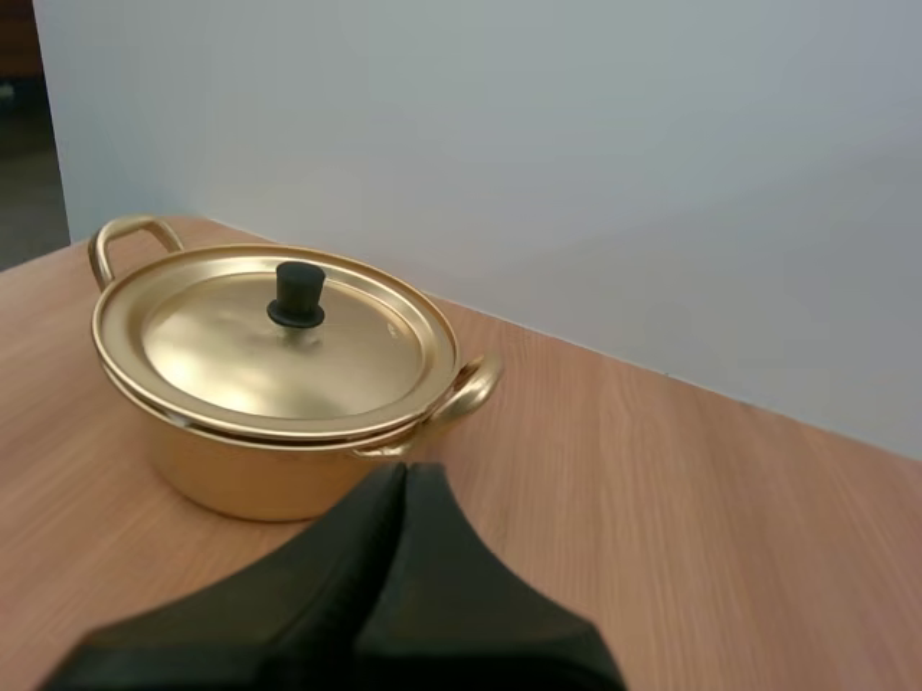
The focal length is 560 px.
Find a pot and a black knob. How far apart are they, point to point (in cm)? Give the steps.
Pot: pixel (280, 370), depth ≈ 24.8 cm
Black knob: pixel (296, 308), depth ≈ 26.8 cm
Gap across the image ≈ 2.9 cm
Depth gap = 26.8 - 24.8 = 2.0 cm
Total distance = √(gap across the image² + depth gap²) = √(2.9² + 2.0²) = 3.5 cm
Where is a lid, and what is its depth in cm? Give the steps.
Location: (267, 341)
Opposite edges: (94, 326), (456, 359)
Apparent size = √((456 - 94)² + (359 - 326)²) = 364 px
Physical size ≈ 16.1 cm
Distance = focal length × physical size / apparent size = 560 × 16.1 / 364 = 24.8 cm
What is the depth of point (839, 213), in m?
0.409
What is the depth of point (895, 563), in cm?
36.1
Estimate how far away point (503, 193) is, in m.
0.449
